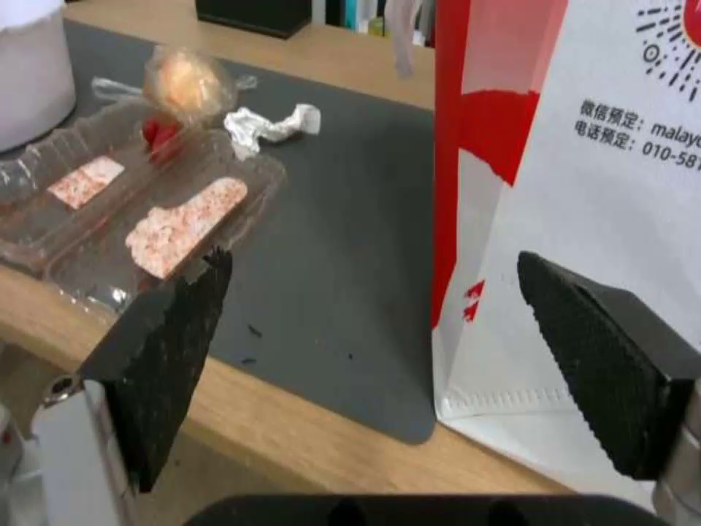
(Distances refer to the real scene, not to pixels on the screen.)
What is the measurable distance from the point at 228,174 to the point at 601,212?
1.075 ft

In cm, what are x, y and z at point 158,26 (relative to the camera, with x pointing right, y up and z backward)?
(-37.4, 34.0, -68.0)

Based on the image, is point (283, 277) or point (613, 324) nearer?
point (613, 324)

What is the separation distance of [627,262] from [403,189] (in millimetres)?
257

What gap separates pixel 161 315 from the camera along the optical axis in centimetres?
8.3

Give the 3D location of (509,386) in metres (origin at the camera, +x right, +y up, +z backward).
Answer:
(0.091, -0.055, -0.207)

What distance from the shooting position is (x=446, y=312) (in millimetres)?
225

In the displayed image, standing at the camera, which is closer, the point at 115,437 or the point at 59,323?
the point at 115,437

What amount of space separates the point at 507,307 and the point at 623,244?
0.055 m

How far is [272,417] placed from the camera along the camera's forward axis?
0.231 meters

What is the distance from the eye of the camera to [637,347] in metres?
0.076

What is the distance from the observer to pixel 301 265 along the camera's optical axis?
31.2 cm

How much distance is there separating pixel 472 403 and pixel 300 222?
0.658 ft

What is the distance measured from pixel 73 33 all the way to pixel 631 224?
2.654ft

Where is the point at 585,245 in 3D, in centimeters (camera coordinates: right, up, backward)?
(10.2, 0.5, -15.5)

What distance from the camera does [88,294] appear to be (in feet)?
0.899

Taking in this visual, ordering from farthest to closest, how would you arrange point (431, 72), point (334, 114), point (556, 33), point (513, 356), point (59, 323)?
point (431, 72) > point (334, 114) > point (59, 323) > point (513, 356) > point (556, 33)

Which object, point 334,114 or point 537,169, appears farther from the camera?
point 334,114

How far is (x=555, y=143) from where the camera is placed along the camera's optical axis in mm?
146

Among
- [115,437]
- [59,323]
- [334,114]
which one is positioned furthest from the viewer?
[334,114]

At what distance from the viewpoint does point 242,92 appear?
20.15 inches

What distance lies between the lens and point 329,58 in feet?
2.063

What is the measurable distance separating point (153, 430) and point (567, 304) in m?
0.106
